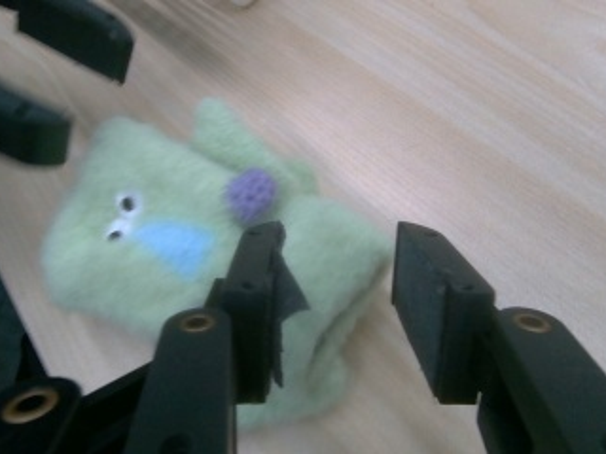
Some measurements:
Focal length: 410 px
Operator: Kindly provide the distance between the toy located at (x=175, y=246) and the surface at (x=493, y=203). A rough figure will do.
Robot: 11 cm
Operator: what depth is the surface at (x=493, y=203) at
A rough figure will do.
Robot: 15 cm
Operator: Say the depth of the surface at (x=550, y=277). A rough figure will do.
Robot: 14 cm
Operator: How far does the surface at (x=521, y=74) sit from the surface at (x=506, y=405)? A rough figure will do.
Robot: 15 cm
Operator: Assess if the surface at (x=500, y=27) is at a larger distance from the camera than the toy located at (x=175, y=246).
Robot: yes
